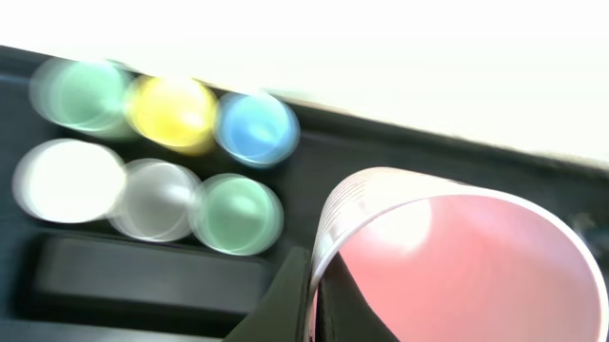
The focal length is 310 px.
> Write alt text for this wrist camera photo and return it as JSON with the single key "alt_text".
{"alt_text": "A pink cup-like object close to the camera by a dark gripper, with blurry round objects in several colours on a dark surface behind it."}
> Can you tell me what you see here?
I see a large pink, rounded, cup-like object up close at my dark gripper, with two rows of blurry round objects in green, yellow, blue and white or grey on a dark surface behind it.
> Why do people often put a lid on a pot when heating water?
A lid traps heat and steam, so the water boils sooner.
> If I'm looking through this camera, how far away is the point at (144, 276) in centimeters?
35.1
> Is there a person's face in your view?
No, there isn't.
